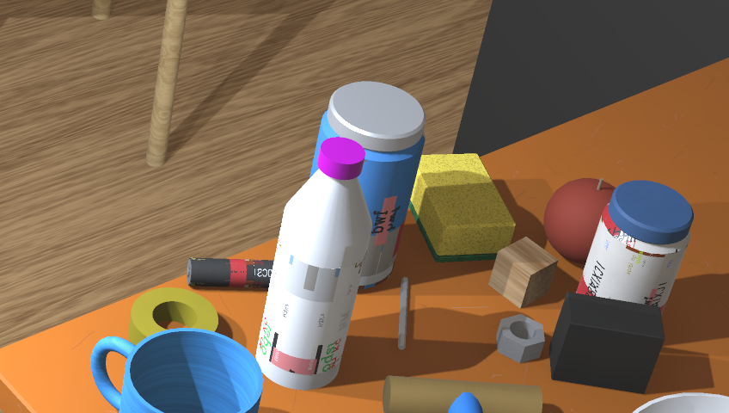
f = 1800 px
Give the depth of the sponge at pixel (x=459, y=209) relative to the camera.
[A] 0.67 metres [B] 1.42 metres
B
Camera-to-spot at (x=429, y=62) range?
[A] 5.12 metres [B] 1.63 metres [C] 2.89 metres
C
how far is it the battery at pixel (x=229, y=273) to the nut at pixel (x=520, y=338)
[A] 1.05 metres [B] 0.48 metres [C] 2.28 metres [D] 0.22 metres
D
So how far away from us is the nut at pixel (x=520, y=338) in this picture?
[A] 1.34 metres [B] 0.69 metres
A
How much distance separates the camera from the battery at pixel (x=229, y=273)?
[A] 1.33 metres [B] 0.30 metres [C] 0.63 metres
A
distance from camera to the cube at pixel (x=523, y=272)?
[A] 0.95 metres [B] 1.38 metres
B
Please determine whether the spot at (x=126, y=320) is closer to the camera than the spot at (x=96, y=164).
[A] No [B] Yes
B
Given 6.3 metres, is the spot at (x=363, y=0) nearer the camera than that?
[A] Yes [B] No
A
